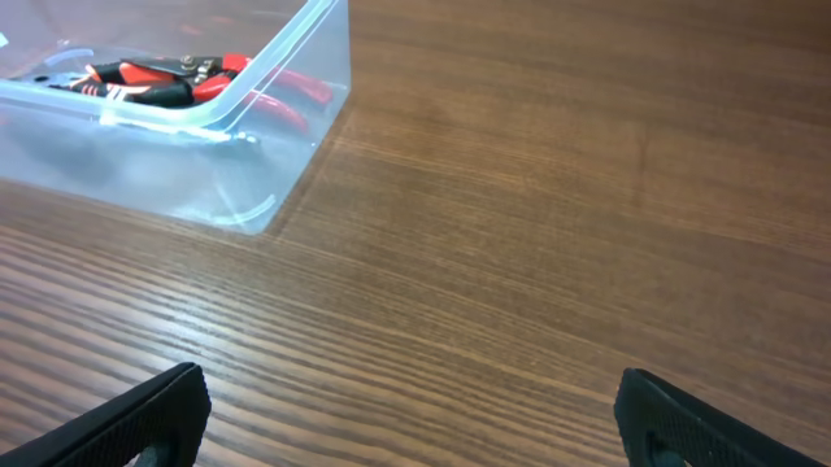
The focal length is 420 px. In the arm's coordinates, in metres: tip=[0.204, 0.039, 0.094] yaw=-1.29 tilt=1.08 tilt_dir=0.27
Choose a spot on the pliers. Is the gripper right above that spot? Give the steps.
Pliers: at (183, 82)
Going straight down, the gripper lands at: (406, 464)
Offset right in the image ~ -0.177 m
Offset up in the image ~ 0.258 m
Image right, in the arm's axes = (cos(yaw), sin(yaw)) = (cos(-1.29), sin(-1.29)) = (0.277, -0.961)
Image up, in the arm's axes = (-sin(yaw), cos(yaw)) = (0.961, 0.277)
Move = offset right * image right + offset up * image up = -0.177 * (0.277, -0.961) + 0.258 * (0.961, 0.277) = (0.199, 0.242) m
Goal = tip + move = (0.204, 0.039) + (0.199, 0.242) = (0.403, 0.281) m
Distance to move = sqrt(0.199**2 + 0.242**2) = 0.313 m
Lined up (within 0.02 m)? 0.313 >= 0.02, so no
